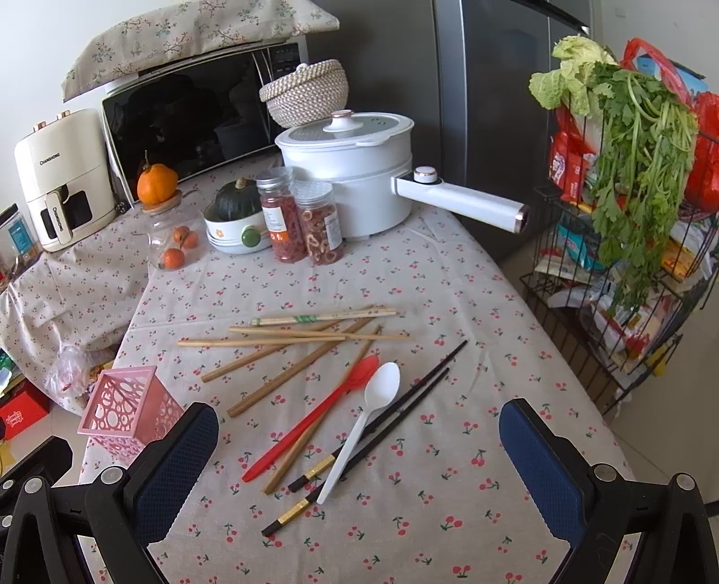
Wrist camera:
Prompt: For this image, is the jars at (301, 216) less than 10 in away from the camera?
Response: No.

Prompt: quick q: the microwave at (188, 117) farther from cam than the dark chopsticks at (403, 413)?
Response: Yes.

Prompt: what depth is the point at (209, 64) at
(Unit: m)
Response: I'd say 0.506 m.

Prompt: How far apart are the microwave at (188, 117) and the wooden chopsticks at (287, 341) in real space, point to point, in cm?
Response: I'd say 53.8 cm.

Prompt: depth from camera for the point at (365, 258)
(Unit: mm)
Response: The depth is 530 mm.

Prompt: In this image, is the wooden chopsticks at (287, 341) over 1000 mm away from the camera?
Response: No.

